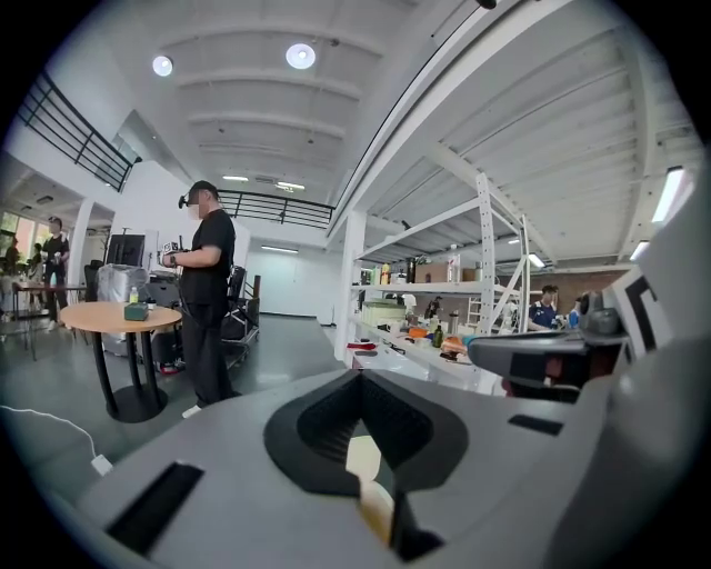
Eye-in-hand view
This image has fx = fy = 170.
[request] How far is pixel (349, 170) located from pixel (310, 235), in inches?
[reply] 90.8 in.
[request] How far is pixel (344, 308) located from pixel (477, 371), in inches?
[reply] 75.2 in.
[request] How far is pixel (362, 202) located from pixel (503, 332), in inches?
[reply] 83.8 in.
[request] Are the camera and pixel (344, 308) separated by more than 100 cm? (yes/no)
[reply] Yes.
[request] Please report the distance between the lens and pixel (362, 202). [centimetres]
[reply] 215.2 cm.
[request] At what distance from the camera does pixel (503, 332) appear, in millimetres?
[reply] 883 mm.
